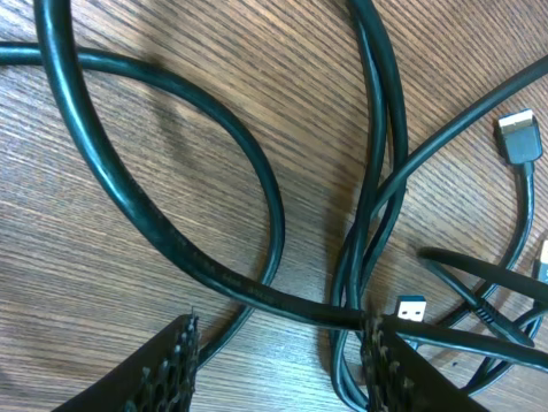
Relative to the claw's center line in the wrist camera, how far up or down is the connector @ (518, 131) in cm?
up by 3.1
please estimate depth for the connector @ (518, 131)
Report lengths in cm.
15.8
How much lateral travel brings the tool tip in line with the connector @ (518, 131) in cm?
right by 10.0
